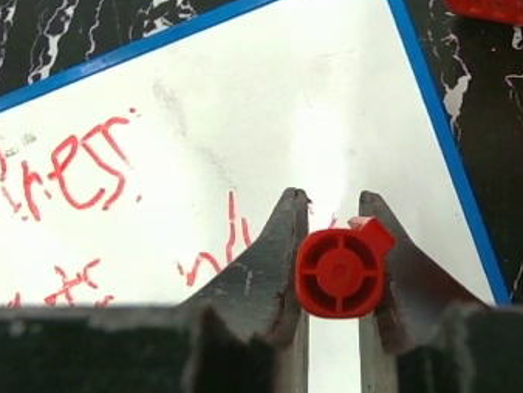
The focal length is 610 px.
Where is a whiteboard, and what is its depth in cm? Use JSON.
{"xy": [112, 183], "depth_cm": 24.3}
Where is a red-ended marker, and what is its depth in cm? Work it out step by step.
Pixel: (342, 260)
Endpoints: (345, 229), (345, 317)
Apparent span = 317 - 229 = 88 px
Actual span ≈ 1.3 cm
Distance = focal length * actual span / apparent span = 610 * 1.3 / 88 = 9.0 cm
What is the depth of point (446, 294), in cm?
8.6
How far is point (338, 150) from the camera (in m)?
0.231
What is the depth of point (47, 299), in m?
0.255
